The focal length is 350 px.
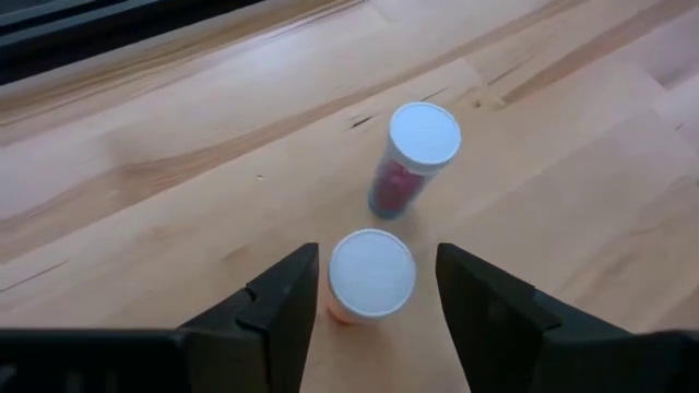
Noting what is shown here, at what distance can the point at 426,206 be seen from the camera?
185mm

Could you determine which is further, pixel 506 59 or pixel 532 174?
pixel 506 59

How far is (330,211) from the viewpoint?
0.177 m

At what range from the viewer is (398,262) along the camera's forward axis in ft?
0.352

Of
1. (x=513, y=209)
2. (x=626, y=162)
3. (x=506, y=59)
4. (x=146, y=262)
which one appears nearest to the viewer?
(x=146, y=262)

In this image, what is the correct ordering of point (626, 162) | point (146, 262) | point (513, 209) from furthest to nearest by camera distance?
point (626, 162) > point (513, 209) > point (146, 262)

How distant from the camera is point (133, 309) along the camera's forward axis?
0.491 feet

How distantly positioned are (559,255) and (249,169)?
0.166 meters

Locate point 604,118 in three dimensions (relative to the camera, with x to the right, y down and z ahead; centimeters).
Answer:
(16.1, -5.1, 22.3)

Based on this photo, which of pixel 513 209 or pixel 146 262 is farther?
pixel 513 209

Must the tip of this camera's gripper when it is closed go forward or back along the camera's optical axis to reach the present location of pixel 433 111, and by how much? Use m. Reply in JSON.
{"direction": "forward", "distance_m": 0.022}

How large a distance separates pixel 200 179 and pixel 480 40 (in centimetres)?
19.8

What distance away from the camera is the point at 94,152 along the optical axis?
0.573 ft

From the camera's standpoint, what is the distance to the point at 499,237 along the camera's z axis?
18.3cm

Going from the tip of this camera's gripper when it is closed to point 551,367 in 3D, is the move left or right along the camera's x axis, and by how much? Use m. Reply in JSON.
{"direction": "right", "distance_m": 0.022}

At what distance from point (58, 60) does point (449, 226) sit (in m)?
0.224

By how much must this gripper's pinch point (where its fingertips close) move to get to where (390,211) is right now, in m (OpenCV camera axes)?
(0.009, -0.013, 0.061)

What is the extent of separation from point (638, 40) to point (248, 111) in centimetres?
28.1

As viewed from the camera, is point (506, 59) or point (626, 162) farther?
point (506, 59)

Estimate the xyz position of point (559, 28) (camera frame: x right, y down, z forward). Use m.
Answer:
(0.149, -0.122, 0.250)

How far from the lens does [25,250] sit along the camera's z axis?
15.3cm

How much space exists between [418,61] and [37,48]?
20.8cm

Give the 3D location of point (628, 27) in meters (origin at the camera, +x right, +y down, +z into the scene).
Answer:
(0.205, -0.127, 0.259)

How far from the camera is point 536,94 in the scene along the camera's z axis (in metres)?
0.224

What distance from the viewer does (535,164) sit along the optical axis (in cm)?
20.3

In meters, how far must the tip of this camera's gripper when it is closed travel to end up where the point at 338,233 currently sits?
0.066

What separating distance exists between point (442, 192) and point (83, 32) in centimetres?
20.8
